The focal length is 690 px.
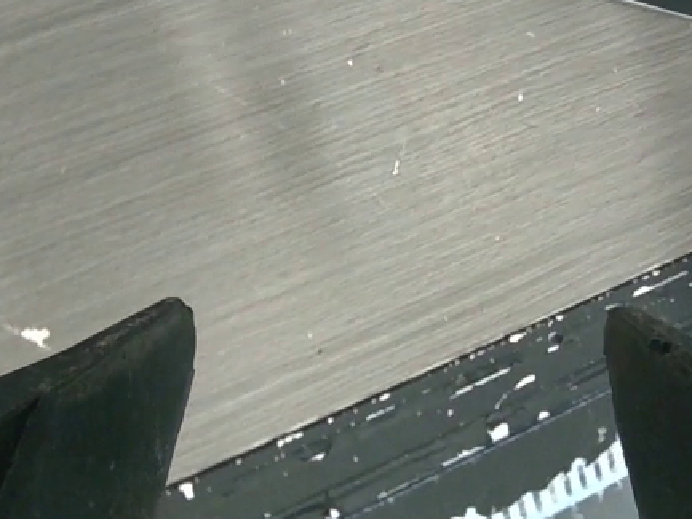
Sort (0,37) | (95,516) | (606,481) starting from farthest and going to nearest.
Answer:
(606,481), (0,37), (95,516)

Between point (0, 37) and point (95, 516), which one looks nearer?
point (95, 516)

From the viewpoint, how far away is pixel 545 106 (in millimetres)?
371

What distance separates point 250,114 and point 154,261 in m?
0.085

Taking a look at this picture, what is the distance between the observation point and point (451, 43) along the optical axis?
0.350m

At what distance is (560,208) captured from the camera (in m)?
0.387

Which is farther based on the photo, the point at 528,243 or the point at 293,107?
the point at 528,243

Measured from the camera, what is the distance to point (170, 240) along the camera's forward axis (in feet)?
1.123

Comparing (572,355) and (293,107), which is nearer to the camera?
(293,107)

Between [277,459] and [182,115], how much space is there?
187 millimetres

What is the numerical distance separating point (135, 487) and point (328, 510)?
0.960 feet

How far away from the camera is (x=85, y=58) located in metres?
0.315

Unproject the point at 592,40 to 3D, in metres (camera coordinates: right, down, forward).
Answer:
(0.136, -0.121, 0.368)

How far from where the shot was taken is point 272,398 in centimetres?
37.4

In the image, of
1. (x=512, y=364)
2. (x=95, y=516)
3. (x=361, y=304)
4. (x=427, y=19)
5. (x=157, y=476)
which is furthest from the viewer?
(x=512, y=364)

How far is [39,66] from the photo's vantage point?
31.1 cm

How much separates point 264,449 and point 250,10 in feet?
0.739

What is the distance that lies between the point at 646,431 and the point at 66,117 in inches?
11.17

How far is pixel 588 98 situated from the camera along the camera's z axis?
0.375 metres

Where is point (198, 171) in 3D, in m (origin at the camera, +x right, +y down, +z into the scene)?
(-0.070, -0.042, 0.338)

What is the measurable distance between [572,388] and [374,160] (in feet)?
0.624

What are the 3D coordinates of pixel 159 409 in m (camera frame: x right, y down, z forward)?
(-0.034, 0.028, 0.132)

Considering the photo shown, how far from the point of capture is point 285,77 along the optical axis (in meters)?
0.336
